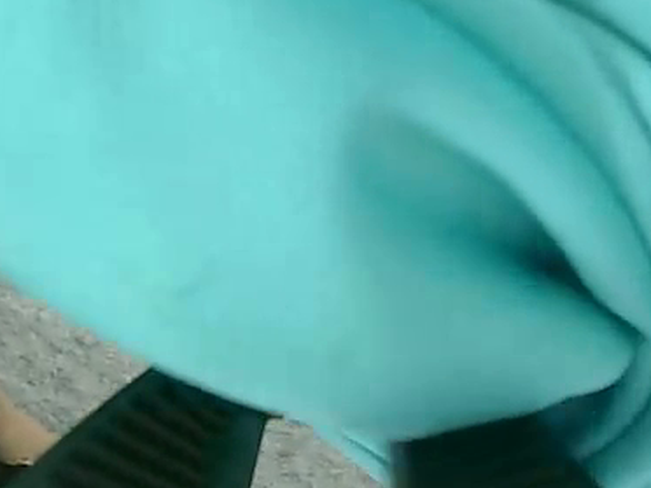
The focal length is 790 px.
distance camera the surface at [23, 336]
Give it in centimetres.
About 17.5 cm from the camera.
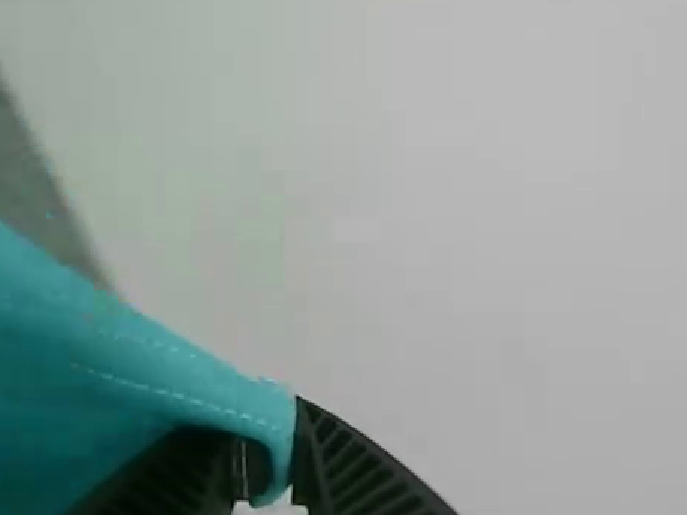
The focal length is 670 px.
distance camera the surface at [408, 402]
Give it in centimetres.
About 34.6 cm from the camera.
